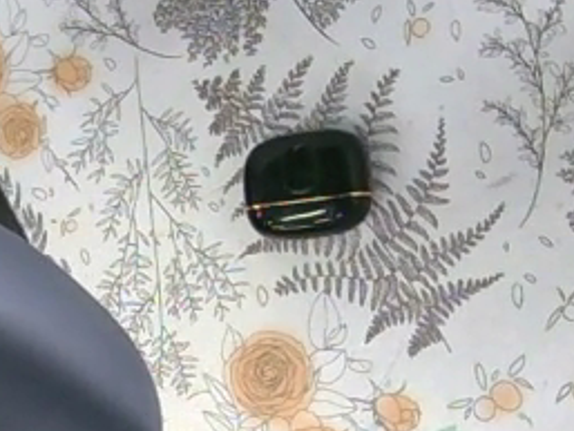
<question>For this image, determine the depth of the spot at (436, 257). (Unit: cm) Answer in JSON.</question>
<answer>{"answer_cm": 42.4}</answer>
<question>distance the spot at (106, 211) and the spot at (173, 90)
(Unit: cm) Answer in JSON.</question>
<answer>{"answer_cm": 6.4}</answer>
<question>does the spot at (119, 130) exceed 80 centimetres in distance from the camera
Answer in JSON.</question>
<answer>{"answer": false}</answer>
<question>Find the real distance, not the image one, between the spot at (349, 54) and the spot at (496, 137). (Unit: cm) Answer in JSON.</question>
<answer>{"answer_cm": 7.1}</answer>
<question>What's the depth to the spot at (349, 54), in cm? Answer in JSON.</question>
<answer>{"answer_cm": 43.9}</answer>
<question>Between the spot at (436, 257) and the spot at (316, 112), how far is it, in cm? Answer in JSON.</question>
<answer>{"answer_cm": 8.2}</answer>
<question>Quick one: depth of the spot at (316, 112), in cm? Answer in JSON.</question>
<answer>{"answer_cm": 44.1}</answer>
